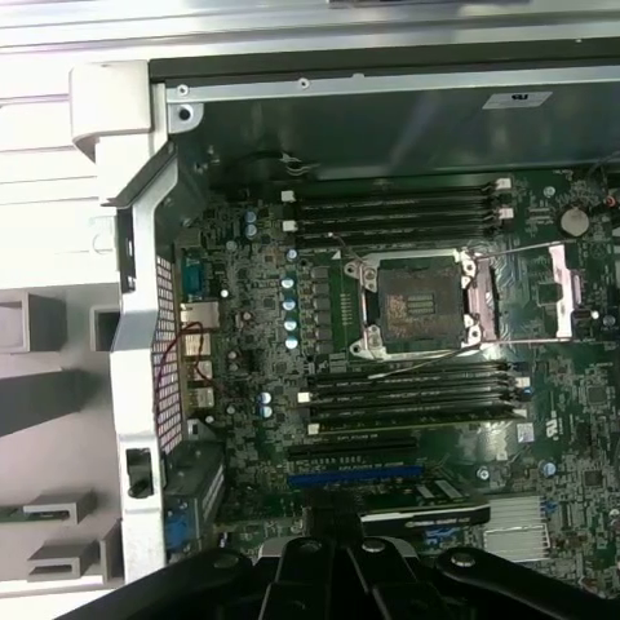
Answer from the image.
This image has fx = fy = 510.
Prompt: Could you tell me the width of the cpu socket?
[A] 55 millimeters
[B] 91 millimeters
[C] 34 millimeters
[D] 20 millimeters
Response: [B]

Prompt: Say the depth of the cpu socket.
[A] 358 millimeters
[B] 247 millimeters
Response: [A]

